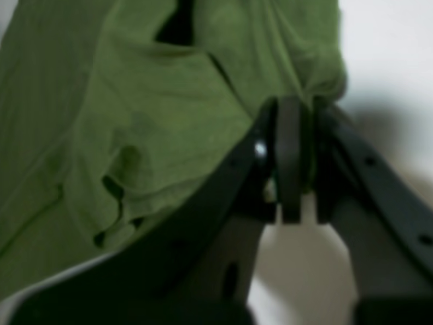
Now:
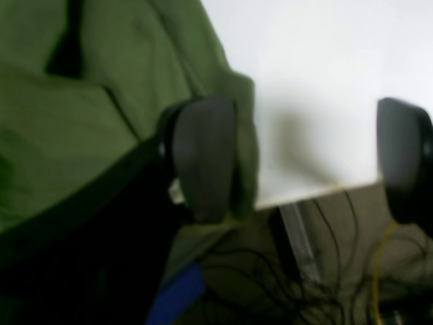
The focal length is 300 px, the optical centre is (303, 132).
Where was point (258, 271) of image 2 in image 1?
out of view
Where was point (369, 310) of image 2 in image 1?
out of view
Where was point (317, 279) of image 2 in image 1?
out of view
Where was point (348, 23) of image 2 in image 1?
out of view
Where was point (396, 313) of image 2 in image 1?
out of view
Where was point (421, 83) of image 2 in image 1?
out of view
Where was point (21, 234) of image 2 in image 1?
on the gripper
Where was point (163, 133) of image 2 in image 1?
on the gripper
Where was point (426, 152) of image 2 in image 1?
on the gripper
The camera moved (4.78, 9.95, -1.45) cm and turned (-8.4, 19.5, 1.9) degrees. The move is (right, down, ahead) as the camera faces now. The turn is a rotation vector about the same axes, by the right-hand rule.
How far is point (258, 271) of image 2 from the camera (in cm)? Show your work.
In image 1: out of view, so can't triangulate
Depth by eye ≈ 100.2 cm
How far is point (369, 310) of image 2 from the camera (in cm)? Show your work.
In image 1: out of view, so can't triangulate
Depth by eye ≈ 92.2 cm
